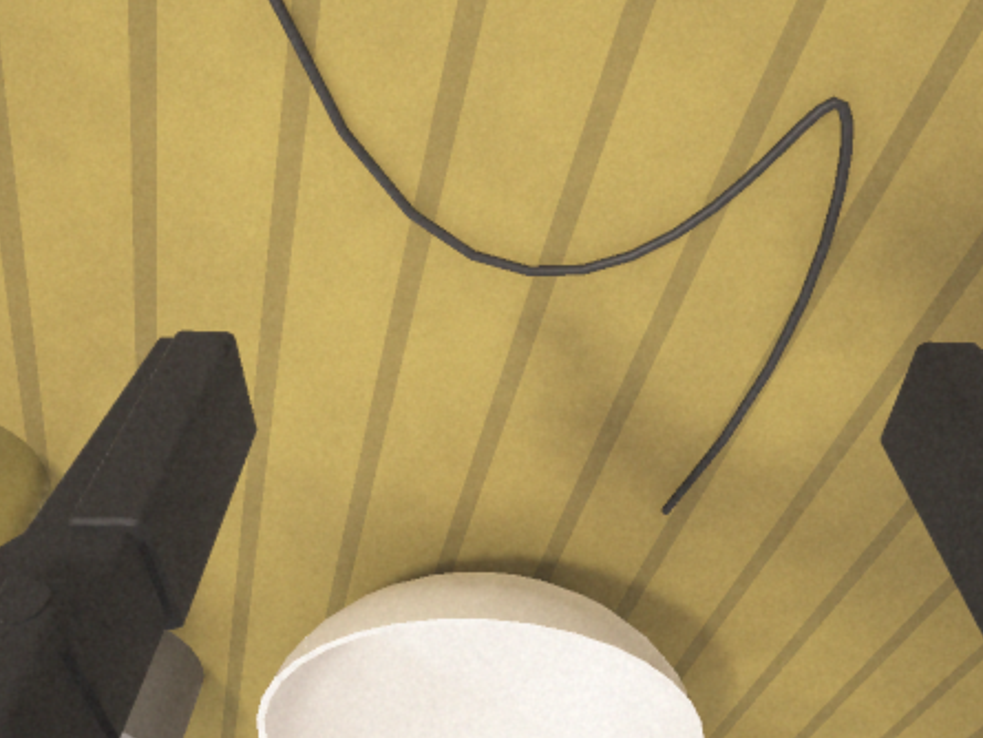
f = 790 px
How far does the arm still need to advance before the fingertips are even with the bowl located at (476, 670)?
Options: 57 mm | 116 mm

116 mm

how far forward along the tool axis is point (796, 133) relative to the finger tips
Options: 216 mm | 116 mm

116 mm

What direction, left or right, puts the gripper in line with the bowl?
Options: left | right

left

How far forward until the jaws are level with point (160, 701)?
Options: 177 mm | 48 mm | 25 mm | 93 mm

93 mm

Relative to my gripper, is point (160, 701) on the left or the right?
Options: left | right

left

